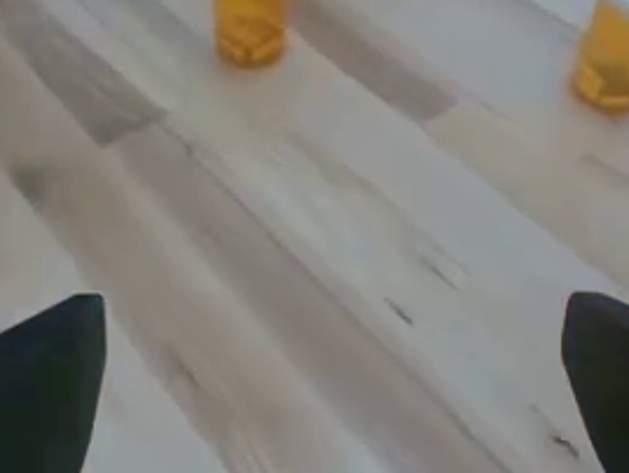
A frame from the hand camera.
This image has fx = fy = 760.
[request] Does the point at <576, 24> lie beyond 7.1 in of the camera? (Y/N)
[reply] Y
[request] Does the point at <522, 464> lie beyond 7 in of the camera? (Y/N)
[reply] Y
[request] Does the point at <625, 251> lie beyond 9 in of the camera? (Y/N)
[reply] Y
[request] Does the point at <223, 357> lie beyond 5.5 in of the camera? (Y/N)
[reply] Y
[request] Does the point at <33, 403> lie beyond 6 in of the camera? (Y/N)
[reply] N
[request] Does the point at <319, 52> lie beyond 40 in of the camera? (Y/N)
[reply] N
